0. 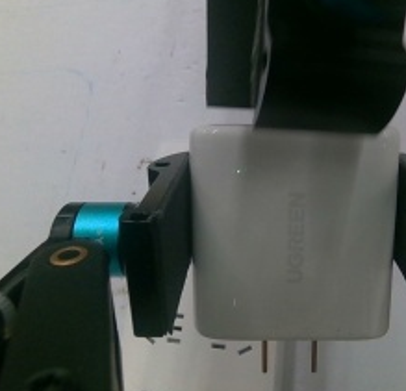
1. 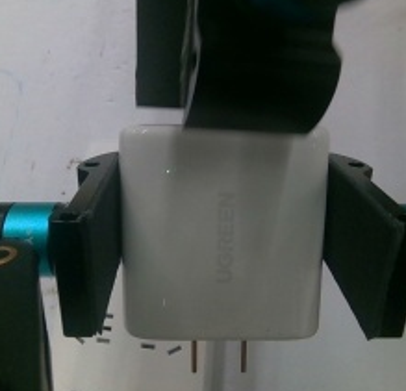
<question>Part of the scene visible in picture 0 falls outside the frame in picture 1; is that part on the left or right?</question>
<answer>Left</answer>
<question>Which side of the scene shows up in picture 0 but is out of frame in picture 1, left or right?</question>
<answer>Left</answer>
